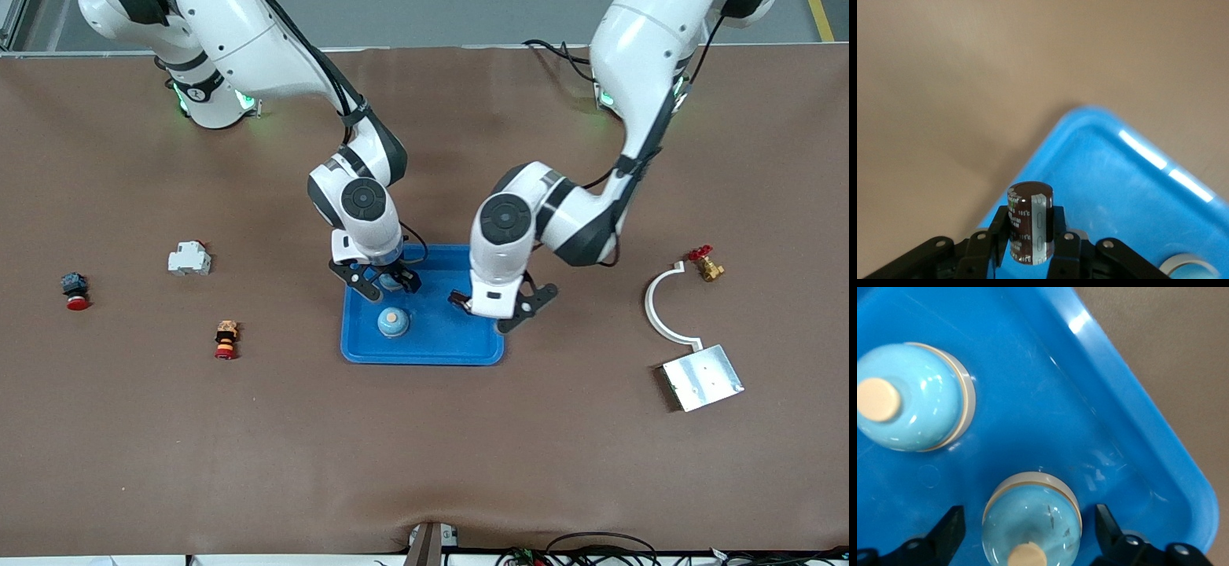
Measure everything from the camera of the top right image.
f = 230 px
**Question:** What's the physical length of the electrolytic capacitor located at (1029, 215) (centimetres)?
**Answer:** 5.1 cm

**Question:** So how far away from us is the electrolytic capacitor located at (1029, 215) in this picture (centimetres)?
**Answer:** 13.3 cm

**Question:** How broad is the electrolytic capacitor located at (1029, 215) (centimetres)?
**Answer:** 2.6 cm

